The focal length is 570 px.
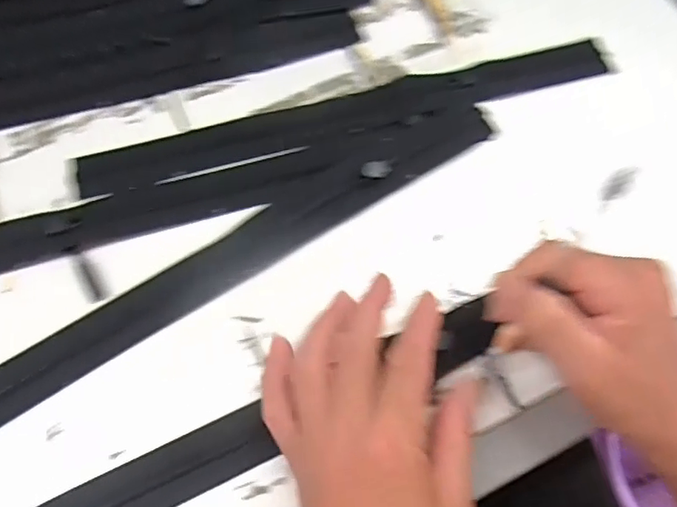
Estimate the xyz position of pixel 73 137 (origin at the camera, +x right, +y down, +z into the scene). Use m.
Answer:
(-0.168, -0.073, 0.356)

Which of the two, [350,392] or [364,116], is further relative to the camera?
[364,116]

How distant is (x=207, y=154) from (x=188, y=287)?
0.289ft

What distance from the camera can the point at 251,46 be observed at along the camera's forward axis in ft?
1.234

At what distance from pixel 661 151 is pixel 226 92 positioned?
276 millimetres

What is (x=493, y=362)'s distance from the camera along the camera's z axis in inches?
12.32

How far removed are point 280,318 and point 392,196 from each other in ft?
0.331

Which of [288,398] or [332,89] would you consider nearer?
[288,398]

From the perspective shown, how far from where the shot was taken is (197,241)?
33.4cm

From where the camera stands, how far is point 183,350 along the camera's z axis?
311mm

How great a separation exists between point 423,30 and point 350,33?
5.1 cm

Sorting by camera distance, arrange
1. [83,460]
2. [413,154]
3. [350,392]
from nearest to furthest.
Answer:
[350,392]
[83,460]
[413,154]

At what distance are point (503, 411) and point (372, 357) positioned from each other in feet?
0.286

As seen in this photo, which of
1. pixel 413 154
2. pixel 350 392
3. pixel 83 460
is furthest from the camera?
pixel 413 154

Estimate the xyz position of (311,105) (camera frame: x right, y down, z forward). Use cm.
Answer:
(-1.8, -9.7, 37.0)

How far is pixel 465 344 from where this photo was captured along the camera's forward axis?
1.041 ft

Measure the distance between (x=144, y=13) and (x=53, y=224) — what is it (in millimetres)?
160

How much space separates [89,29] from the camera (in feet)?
1.261

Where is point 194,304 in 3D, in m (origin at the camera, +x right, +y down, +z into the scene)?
(-0.083, 0.029, 0.322)

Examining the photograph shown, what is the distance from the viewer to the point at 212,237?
1.099ft

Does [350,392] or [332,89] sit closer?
[350,392]

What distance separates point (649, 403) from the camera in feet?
0.842

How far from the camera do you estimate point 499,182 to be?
0.350 meters
